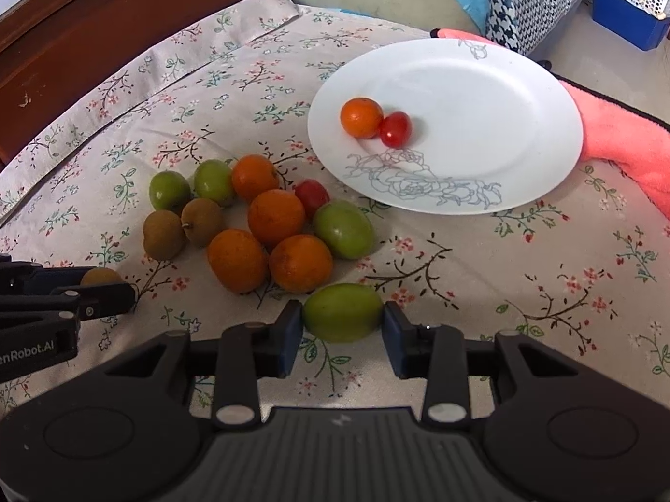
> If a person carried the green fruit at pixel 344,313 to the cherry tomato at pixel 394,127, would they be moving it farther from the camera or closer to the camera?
farther
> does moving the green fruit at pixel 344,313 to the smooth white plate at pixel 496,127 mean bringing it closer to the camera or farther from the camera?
farther
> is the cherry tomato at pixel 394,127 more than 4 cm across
nope
